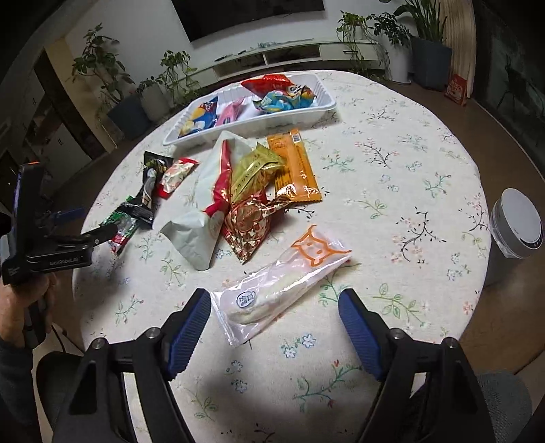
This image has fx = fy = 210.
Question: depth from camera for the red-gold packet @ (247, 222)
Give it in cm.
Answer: Around 16.5 cm.

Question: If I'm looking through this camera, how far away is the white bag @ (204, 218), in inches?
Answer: Close to 6.5 in.

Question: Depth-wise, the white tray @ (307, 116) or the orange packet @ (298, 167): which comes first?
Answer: The nearer one is the orange packet.

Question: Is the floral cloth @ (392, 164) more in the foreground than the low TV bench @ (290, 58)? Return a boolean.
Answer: True

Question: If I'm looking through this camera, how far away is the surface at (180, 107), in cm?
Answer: About 170.0 cm from the camera.

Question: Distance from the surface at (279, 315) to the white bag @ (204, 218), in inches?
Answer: Best guess: 3.8 in.

